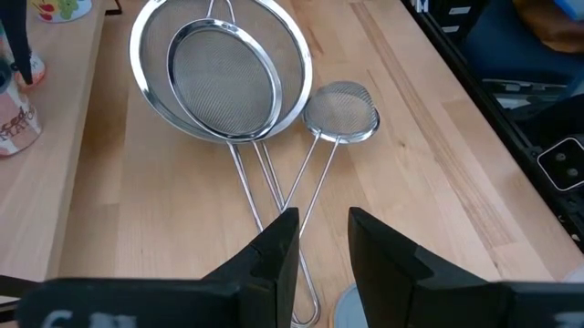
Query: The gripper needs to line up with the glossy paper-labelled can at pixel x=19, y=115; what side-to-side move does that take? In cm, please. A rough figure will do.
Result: Left by 23 centimeters.
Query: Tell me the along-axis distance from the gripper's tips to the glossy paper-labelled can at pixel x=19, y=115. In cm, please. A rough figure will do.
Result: 14 centimeters.
